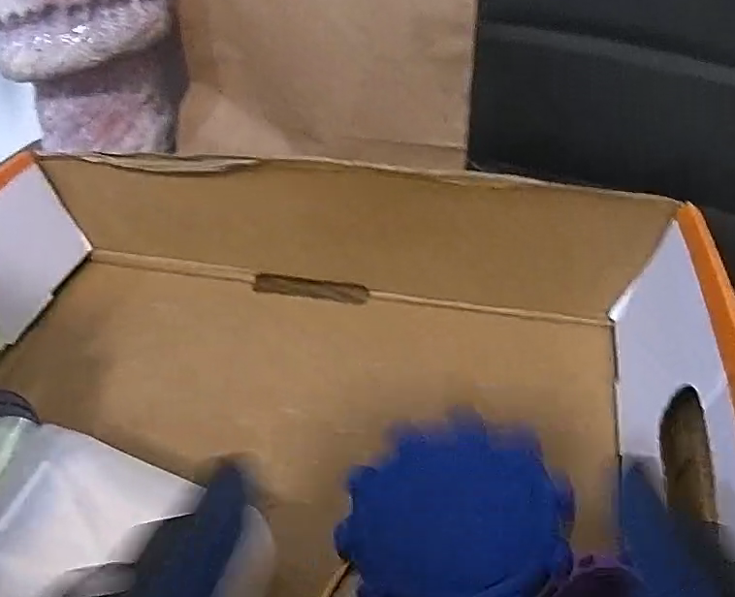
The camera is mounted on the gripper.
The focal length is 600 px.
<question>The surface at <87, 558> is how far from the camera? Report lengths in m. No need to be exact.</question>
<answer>0.13 m</answer>
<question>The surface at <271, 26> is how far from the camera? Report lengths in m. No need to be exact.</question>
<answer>0.30 m</answer>
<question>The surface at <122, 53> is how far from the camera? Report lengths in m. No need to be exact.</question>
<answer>0.32 m</answer>
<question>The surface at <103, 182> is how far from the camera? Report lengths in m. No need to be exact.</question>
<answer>0.28 m</answer>
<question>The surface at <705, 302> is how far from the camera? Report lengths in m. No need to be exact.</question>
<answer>0.17 m</answer>
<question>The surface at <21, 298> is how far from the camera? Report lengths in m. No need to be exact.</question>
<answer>0.26 m</answer>
